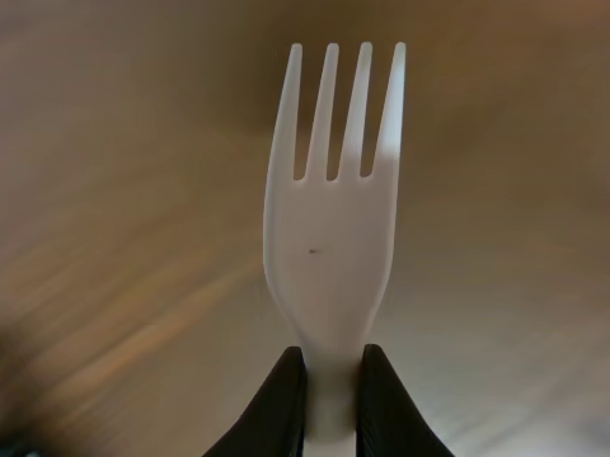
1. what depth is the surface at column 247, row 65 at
approximately 0.276 m
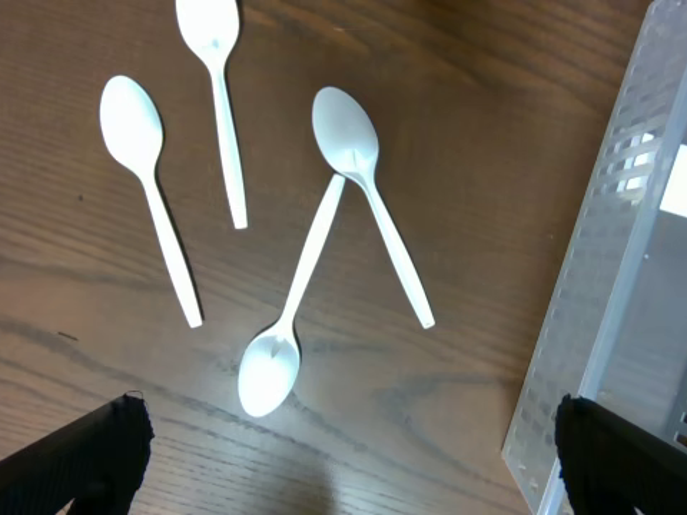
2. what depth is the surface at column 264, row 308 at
approximately 0.305 m
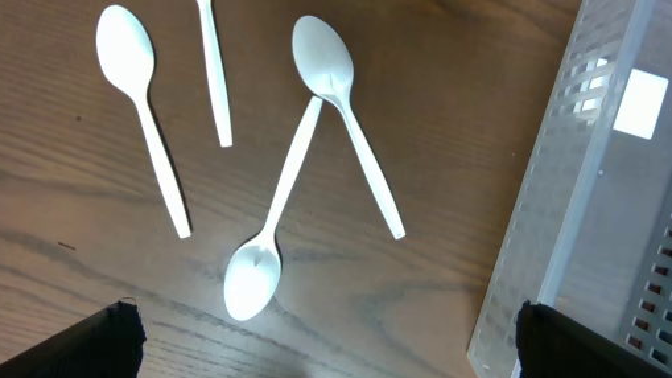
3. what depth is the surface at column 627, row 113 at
approximately 0.308 m
